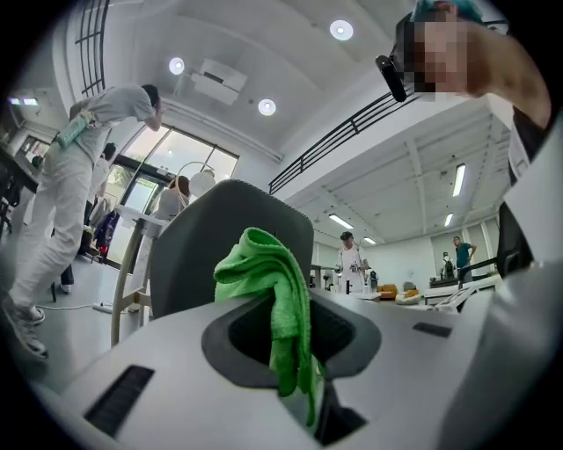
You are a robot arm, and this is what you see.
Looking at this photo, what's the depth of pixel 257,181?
Around 4.52 meters.

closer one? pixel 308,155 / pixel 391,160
Pixel 391,160.

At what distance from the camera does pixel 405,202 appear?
Around 3.04 meters.

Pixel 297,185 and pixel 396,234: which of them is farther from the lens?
Pixel 396,234.

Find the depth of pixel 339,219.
Around 3.68 meters.

